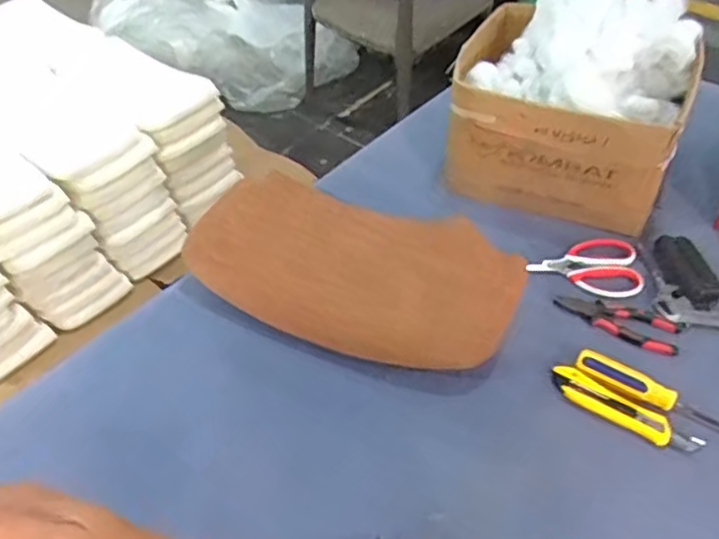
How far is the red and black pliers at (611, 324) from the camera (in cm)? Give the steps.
Edge pixels: (558, 307), (677, 346)
Physical span across the line of sight ~ 15.6 cm
Apparent span = sqrt((677 - 558)**2 + (346 - 307)**2) = 125 px
Focal length ~ 650 px
Depth = focal length * physical span / apparent span = 650 * 15.6 / 125 = 81.1 cm
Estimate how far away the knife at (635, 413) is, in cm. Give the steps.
Edge pixels: (551, 370), (701, 449)
Physical span across the line of sight ~ 18.9 cm
Apparent span = sqrt((701 - 551)**2 + (449 - 370)**2) = 170 px
Depth = focal length * physical span / apparent span = 650 * 18.9 / 170 = 72.3 cm
